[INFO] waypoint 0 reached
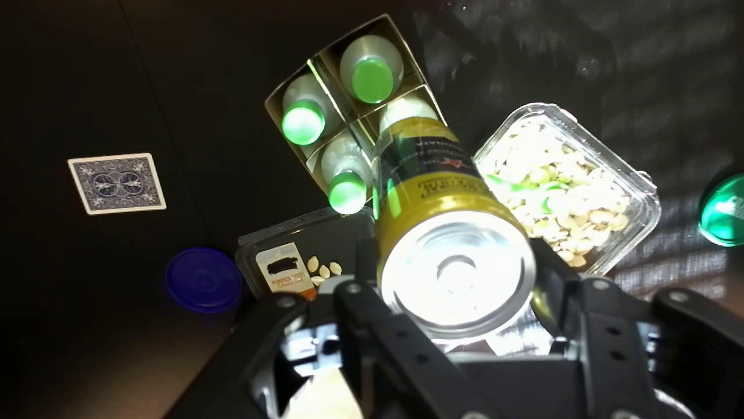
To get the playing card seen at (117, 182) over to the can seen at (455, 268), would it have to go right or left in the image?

right

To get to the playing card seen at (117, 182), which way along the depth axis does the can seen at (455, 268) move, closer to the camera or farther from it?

farther

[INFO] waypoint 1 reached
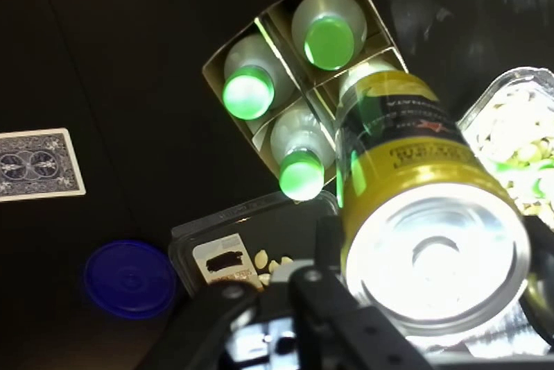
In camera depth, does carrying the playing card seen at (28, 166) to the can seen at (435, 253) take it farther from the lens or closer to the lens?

closer

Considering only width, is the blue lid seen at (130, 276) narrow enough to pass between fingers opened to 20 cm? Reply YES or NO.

YES

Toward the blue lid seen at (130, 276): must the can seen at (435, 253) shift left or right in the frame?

left

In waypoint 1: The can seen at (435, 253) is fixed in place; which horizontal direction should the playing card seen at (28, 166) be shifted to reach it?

right

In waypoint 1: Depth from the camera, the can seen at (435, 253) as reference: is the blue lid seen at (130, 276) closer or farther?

farther

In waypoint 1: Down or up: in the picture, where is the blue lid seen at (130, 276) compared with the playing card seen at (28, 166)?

down

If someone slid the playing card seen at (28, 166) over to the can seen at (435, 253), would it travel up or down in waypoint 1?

down

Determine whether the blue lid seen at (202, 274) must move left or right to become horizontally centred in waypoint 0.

right

